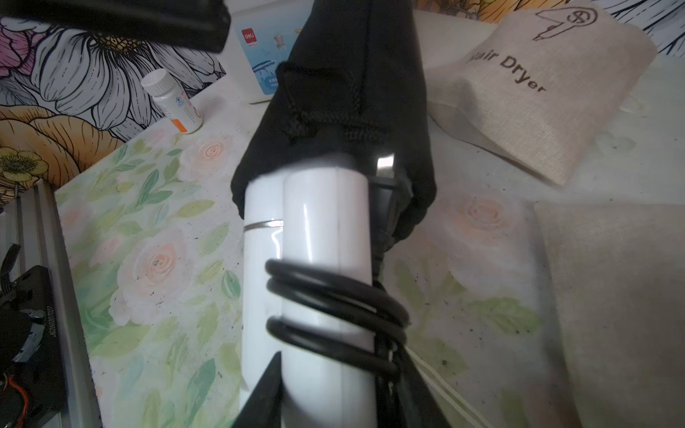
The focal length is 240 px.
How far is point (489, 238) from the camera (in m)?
0.223
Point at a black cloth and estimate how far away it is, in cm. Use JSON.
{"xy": [348, 103], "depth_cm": 11.1}
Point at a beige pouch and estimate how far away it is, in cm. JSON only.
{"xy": [526, 98], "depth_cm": 22.1}
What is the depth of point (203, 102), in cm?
43.5
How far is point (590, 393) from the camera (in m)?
0.122
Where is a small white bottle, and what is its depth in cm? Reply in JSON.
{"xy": [160, 85], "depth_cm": 33.4}
